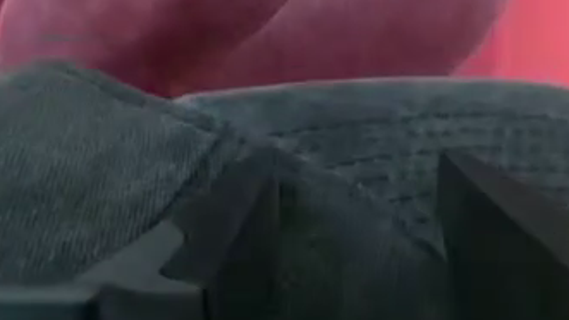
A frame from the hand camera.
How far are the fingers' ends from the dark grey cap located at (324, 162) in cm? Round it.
1
